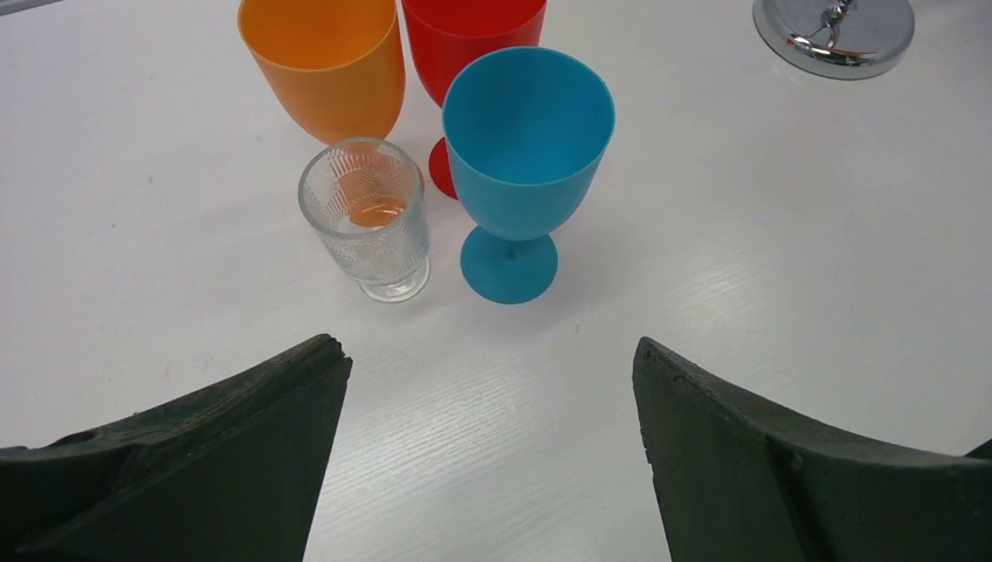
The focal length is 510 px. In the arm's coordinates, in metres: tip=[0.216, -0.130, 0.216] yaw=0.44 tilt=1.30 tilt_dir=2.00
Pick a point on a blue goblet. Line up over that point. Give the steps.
Blue goblet: pixel (528, 116)
Where the gripper would land: (491, 437)
Gap right in the image ≈ 0.020 m
Gap up in the image ≈ 0.159 m
Image right, in the arm's axes = (cos(yaw), sin(yaw)) = (cos(0.44), sin(0.44)) = (0.905, 0.426)
Image up, in the arm's axes = (-sin(yaw), cos(yaw)) = (-0.426, 0.905)
Move = gap right × image right + gap up × image up = 0.020 × (0.905, 0.426) + 0.159 × (-0.426, 0.905) = (-0.050, 0.152) m
Goal = tip + move = (0.216, -0.130) + (-0.050, 0.152) = (0.166, 0.022) m
Distance to move = √((-0.050)² + 0.152²) = 0.160 m
Lined up already (within 0.02 m)? 0.160 ≥ 0.02, so no
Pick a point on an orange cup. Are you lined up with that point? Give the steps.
Orange cup: pixel (325, 47)
Where the gripper would land: (491, 437)
Gap right in the image ≈ -0.103 m
Gap up in the image ≈ 0.211 m
Image right, in the arm's axes = (cos(yaw), sin(yaw)) = (cos(0.44), sin(0.44)) = (0.905, 0.426)
Image up, in the arm's axes = (-sin(yaw), cos(yaw)) = (-0.426, 0.905)
Move = gap right × image right + gap up × image up = -0.103 × (0.905, 0.426) + 0.211 × (-0.426, 0.905) = (-0.183, 0.147) m
Goal = tip + move = (0.216, -0.130) + (-0.183, 0.147) = (0.033, 0.017) m
Distance to move = √((-0.183)² + 0.147²) = 0.235 m
Lined up (within 0.02 m)? 0.235 ≥ 0.02, so no
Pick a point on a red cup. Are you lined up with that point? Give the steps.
Red cup: pixel (480, 22)
Where the gripper would land: (491, 437)
Gap right in the image ≈ -0.009 m
Gap up in the image ≈ 0.218 m
Image right, in the arm's axes = (cos(yaw), sin(yaw)) = (cos(0.44), sin(0.44)) = (0.905, 0.426)
Image up, in the arm's axes = (-sin(yaw), cos(yaw)) = (-0.426, 0.905)
Move = gap right × image right + gap up × image up = -0.009 × (0.905, 0.426) + 0.218 × (-0.426, 0.905) = (-0.101, 0.193) m
Goal = tip + move = (0.216, -0.130) + (-0.101, 0.193) = (0.115, 0.063) m
Distance to move = √((-0.101)² + 0.193²) = 0.218 m
Lined up (within 0.02 m)? 0.218 ≥ 0.02, so no
